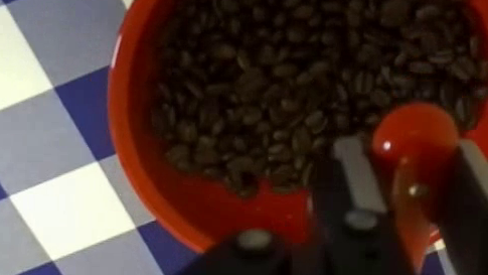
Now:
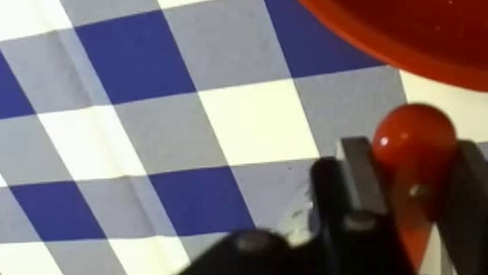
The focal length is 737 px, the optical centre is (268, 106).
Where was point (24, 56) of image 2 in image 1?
out of view
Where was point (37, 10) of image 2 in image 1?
out of view
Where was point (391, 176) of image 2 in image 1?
on the gripper
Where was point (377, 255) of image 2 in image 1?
on the gripper
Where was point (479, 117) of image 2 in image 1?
out of view
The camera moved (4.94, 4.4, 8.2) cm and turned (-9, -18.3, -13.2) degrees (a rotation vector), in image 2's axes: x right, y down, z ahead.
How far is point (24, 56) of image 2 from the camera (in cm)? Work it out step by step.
In image 1: out of view, so can't triangulate
Depth by eye ≈ 34.1 cm
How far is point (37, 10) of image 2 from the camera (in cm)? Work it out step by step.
In image 1: out of view, so can't triangulate
Depth by eye ≈ 32.3 cm
